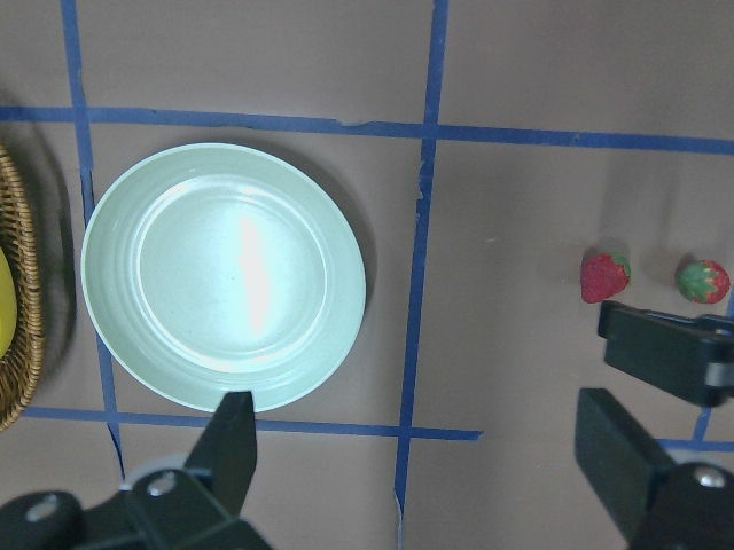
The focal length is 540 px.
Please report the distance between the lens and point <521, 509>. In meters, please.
0.454

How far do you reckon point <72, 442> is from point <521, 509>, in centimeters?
37.8

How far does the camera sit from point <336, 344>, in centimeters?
38.9

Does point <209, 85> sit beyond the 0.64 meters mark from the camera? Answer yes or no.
no

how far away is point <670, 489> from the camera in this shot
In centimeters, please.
9.9

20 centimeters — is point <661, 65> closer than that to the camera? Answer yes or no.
no

